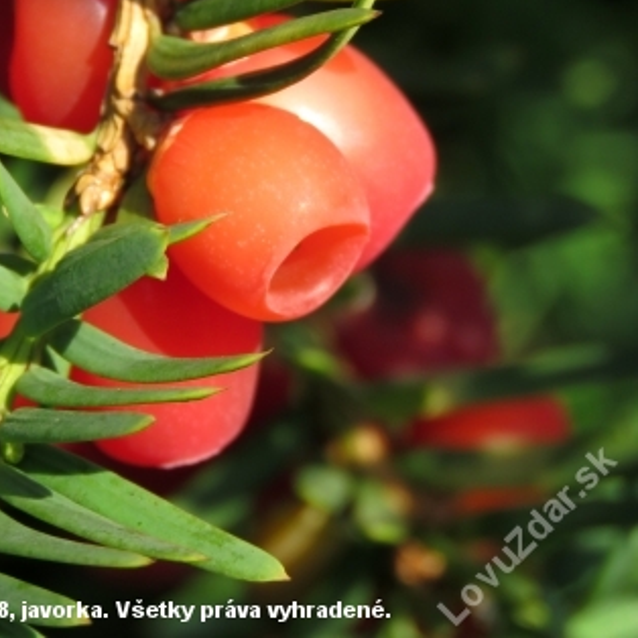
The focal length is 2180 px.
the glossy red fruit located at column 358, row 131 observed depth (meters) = 0.10
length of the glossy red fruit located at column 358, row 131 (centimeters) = 1
